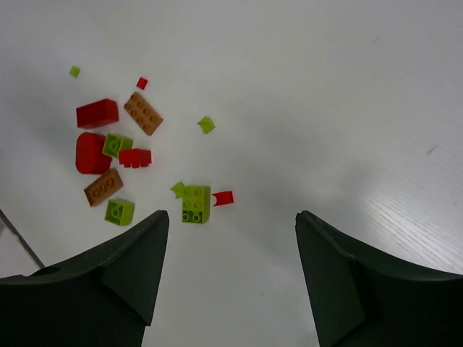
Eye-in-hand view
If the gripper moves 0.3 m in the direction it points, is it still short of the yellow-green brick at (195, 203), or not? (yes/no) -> no
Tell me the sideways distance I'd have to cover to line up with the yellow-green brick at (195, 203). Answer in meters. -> 0.048 m left
